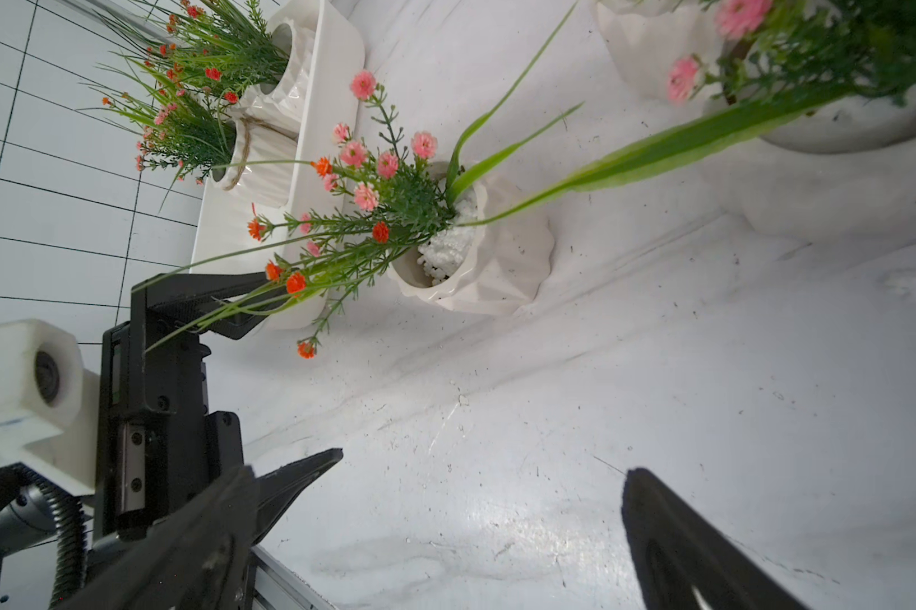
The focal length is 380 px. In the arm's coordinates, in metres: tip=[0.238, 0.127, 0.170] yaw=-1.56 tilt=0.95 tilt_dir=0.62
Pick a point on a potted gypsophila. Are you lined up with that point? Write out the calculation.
Potted gypsophila: at (858, 20)
Going straight down, the gripper lands at: (614, 432)
Error right in the picture: about 0.099 m
Error up in the picture: about 0.105 m
Picture right, in the arm's axes = (cos(yaw), sin(yaw)) = (cos(-1.56), sin(-1.56)) = (0.011, -1.000)
Picture up, in the arm's axes = (-sin(yaw), cos(yaw)) = (1.000, 0.011)
Move = error right * picture right + error up * picture up = 0.099 * (0.011, -1.000) + 0.105 * (1.000, 0.011) = (0.106, -0.098) m
Target = tip + move = (0.238, 0.127) + (0.106, -0.098) = (0.344, 0.029) m
Length of the move = sqrt(0.106^2 + (-0.098)^2) = 0.144 m
Lined up (within 0.02 m)? 0.144 >= 0.02, so no
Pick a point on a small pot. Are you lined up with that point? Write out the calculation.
Small pot: at (492, 284)
Going straight down, the gripper lands at: (614, 432)
Error right in the picture: about -0.044 m
Error up in the picture: about 0.076 m
Picture right, in the arm's axes = (cos(yaw), sin(yaw)) = (cos(-1.56), sin(-1.56)) = (0.011, -1.000)
Picture up, in the arm's axes = (-sin(yaw), cos(yaw)) = (1.000, 0.011)
Move = error right * picture right + error up * picture up = -0.044 * (0.011, -1.000) + 0.076 * (1.000, 0.011) = (0.076, 0.045) m
Target = tip + move = (0.238, 0.127) + (0.076, 0.045) = (0.314, 0.172) m
Length of the move = sqrt(0.076^2 + 0.045^2) = 0.088 m
Lined up (within 0.02 m)? 0.088 >= 0.02, so no
